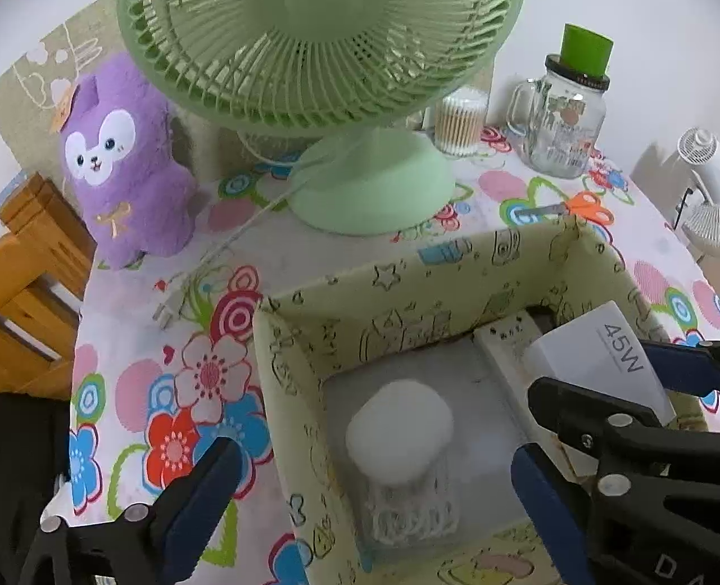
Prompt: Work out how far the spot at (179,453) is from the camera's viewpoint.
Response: 0.207m or so.

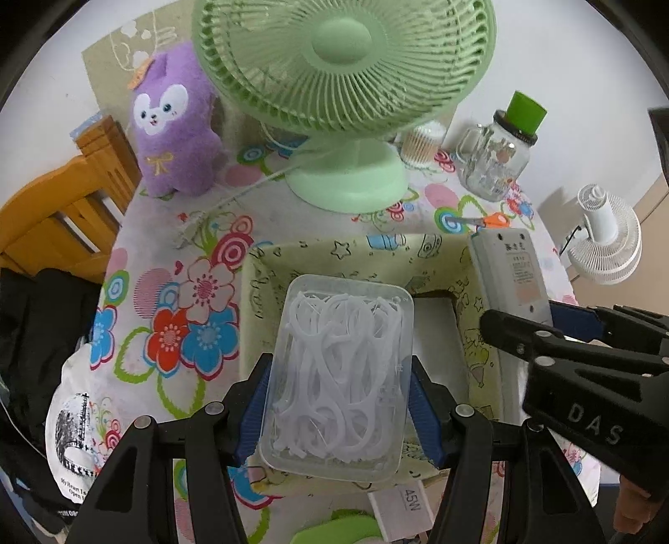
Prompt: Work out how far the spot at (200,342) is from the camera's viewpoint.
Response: 0.224m or so.

